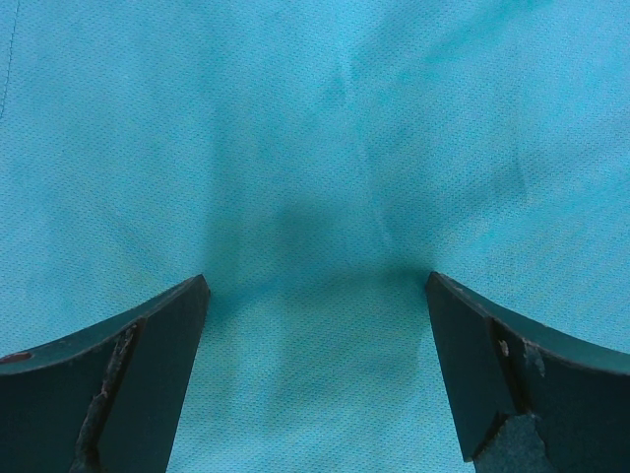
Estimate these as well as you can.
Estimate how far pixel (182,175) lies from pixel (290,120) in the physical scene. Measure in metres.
0.048 metres.
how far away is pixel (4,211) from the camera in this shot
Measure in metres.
0.154 metres.
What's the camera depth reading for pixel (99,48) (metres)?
0.151 metres.
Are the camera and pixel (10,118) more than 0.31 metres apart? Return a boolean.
False
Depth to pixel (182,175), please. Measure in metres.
0.152 metres.
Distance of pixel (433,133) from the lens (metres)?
0.151 metres.
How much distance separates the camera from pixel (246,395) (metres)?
0.154 metres.
